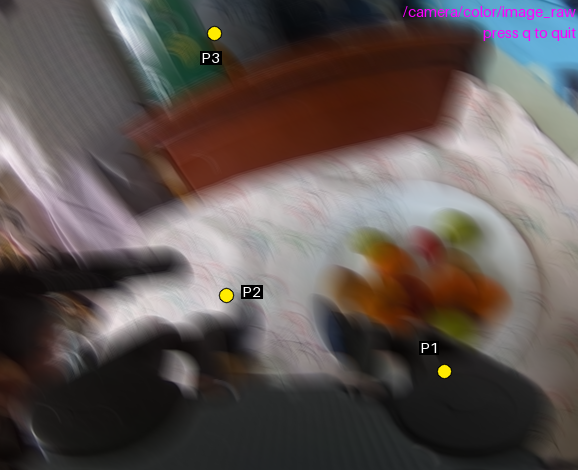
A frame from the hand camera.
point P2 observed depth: 27.9 cm.
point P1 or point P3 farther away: Point P3.
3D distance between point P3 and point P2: 30.6 cm.
